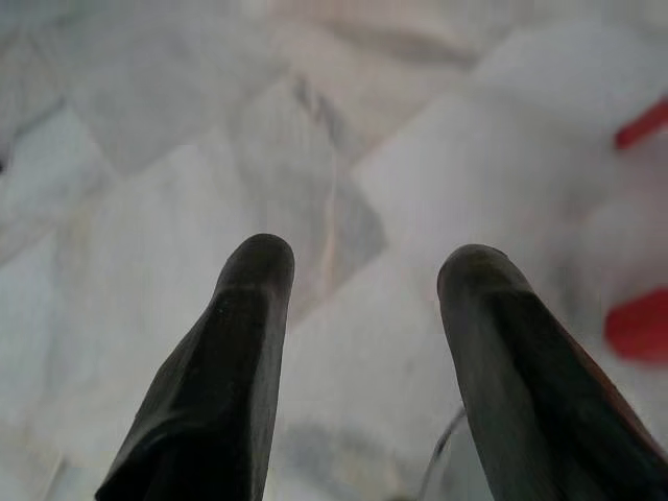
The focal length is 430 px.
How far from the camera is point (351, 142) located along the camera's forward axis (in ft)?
2.076

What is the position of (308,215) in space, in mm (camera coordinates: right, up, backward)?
(-40, 46, -589)

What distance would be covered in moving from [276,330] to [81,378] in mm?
584

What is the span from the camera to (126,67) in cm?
74.2

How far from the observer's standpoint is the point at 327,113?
0.660 meters

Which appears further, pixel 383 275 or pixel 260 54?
pixel 260 54

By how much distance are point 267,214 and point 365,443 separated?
0.322 m

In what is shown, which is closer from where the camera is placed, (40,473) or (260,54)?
(40,473)

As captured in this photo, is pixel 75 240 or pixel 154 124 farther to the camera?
pixel 154 124

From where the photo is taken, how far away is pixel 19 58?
0.755 meters

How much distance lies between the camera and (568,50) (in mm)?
778

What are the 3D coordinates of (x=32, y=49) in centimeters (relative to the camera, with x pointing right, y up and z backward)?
(-55.2, 36.0, -75.9)

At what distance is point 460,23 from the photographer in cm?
76.1

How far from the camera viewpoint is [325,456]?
0.487m

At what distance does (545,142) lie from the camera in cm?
72.8

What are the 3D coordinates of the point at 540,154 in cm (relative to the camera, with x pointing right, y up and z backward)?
(34.5, 15.9, -71.4)

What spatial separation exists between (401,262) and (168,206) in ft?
1.138

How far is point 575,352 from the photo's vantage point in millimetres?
62

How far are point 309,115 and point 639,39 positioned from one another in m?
0.650

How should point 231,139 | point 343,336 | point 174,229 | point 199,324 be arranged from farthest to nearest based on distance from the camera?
point 231,139, point 174,229, point 343,336, point 199,324

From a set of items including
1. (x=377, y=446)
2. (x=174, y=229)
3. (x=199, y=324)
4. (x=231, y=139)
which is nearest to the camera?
(x=199, y=324)

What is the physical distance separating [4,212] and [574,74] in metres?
0.994

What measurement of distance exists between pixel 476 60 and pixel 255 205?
478mm
